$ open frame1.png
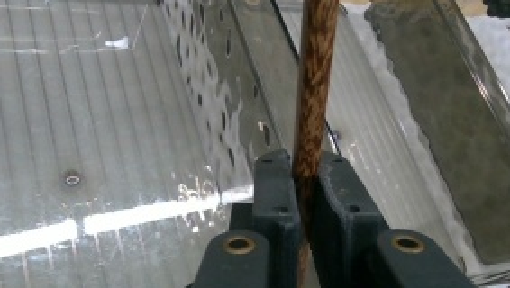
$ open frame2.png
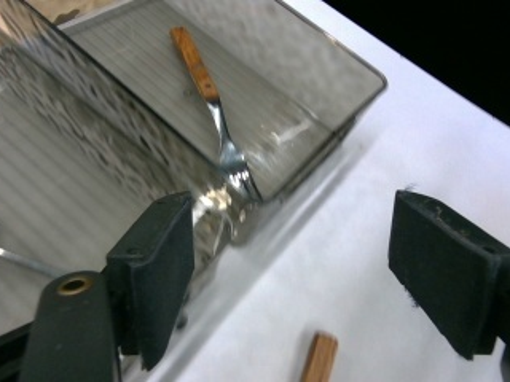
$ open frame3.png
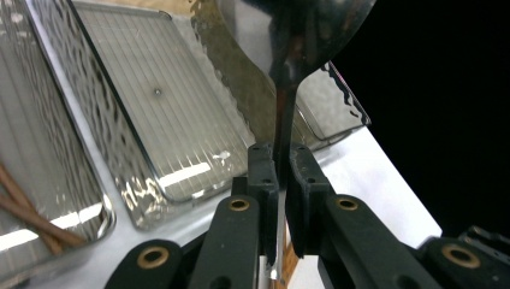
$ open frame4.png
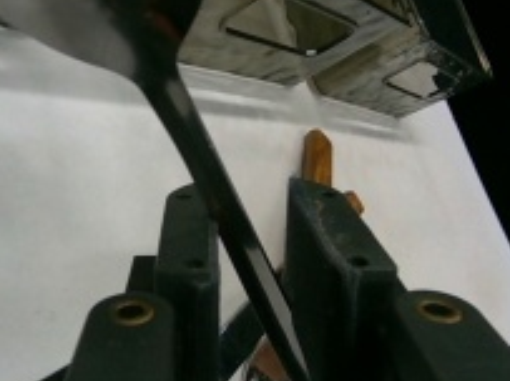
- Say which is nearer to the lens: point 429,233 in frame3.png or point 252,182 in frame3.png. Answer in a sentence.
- Point 252,182 in frame3.png is closer.
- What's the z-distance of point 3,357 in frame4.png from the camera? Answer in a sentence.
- The depth is 142 mm.
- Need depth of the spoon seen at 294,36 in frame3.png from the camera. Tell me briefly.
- Approximately 77 mm.
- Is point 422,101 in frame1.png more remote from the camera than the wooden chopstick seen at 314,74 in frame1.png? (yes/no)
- yes
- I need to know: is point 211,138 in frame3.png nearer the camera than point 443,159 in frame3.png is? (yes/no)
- yes
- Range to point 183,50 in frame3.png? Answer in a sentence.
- I'd say 340 mm.
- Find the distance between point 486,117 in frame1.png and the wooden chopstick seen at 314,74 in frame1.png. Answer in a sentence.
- I get 253 mm.
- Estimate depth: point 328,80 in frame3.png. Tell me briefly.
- Somewhere near 410 mm.
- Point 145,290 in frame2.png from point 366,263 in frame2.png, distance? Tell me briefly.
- Looks like 227 mm.
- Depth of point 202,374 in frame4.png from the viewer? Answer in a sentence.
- The camera is 75 mm from point 202,374 in frame4.png.
